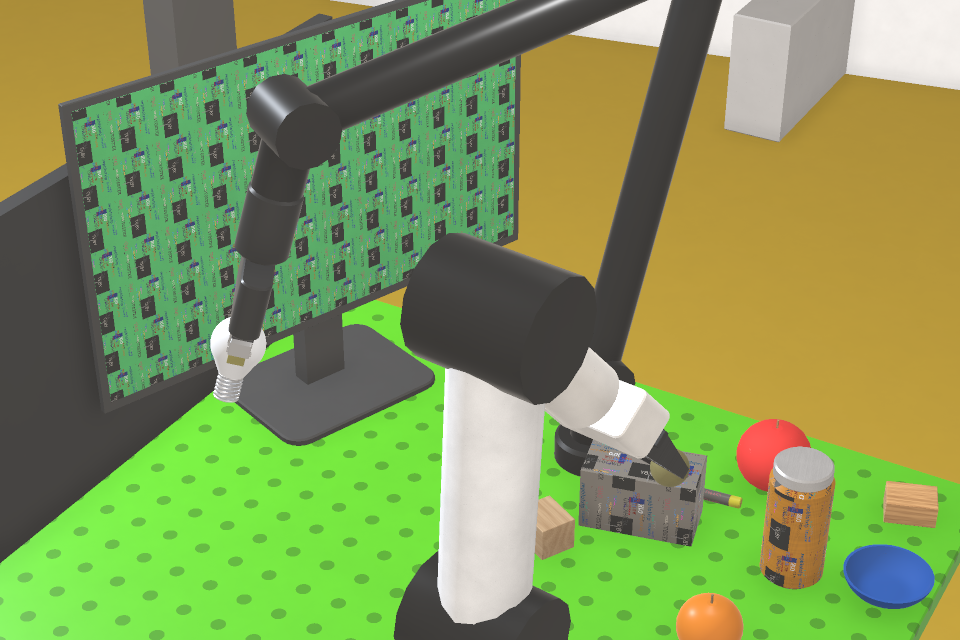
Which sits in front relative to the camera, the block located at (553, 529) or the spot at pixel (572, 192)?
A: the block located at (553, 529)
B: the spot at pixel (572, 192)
A: the block located at (553, 529)
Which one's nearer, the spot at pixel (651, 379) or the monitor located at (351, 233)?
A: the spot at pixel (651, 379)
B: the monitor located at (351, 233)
B: the monitor located at (351, 233)
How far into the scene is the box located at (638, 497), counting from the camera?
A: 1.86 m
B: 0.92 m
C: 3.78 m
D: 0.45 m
A: 1.86 m
